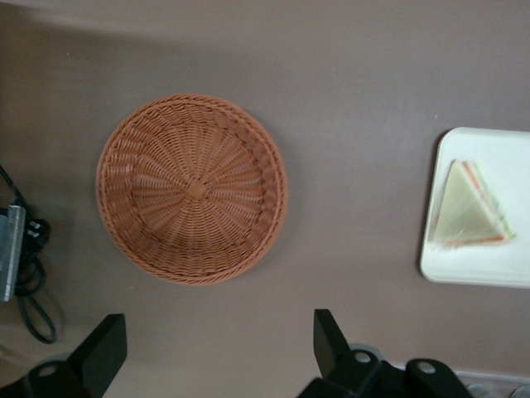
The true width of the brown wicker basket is 291mm.
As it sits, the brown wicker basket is 59mm tall.
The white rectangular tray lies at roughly 538mm from the camera.
